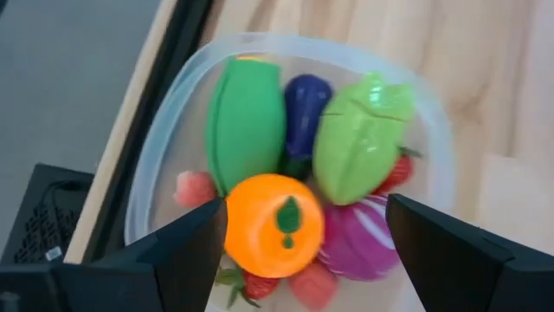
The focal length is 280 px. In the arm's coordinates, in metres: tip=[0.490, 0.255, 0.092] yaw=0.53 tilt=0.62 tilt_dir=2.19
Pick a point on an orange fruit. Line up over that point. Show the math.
Orange fruit: at (273, 226)
Spot straight below the gripper: (305, 212)
Error right in the picture ~ -0.014 m
Error up in the picture ~ -0.007 m
Picture right, in the arm's axes = (cos(yaw), sin(yaw)) = (cos(0.53), sin(0.53)) = (0.863, 0.506)
Picture up, in the arm's axes = (-sin(yaw), cos(yaw)) = (-0.506, 0.863)
Move = error right * picture right + error up * picture up = -0.014 * (0.863, 0.506) + (-0.007) * (-0.506, 0.863) = (-0.009, -0.013) m
Target = tip + move = (0.490, 0.255) + (-0.009, -0.013) = (0.481, 0.242) m
Length of the move = sqrt((-0.009)**2 + (-0.013)**2) = 0.016 m
Lined up before moving (within 0.02 m)? 0.016 < 0.02, so yes
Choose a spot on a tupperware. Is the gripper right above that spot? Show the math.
Tupperware: at (173, 121)
Spot straight below the gripper: (305, 212)
Error right in the picture ~ -0.085 m
Error up in the picture ~ 0.064 m
Picture right, in the arm's axes = (cos(yaw), sin(yaw)) = (cos(0.53), sin(0.53)) = (0.863, 0.506)
Picture up, in the arm's axes = (-sin(yaw), cos(yaw)) = (-0.506, 0.863)
Move = error right * picture right + error up * picture up = -0.085 * (0.863, 0.506) + 0.064 * (-0.506, 0.863) = (-0.106, 0.012) m
Target = tip + move = (0.490, 0.255) + (-0.106, 0.012) = (0.384, 0.267) m
Length of the move = sqrt((-0.106)**2 + 0.012**2) = 0.107 m
Lined up (within 0.02 m)? 0.107 >= 0.02, so no
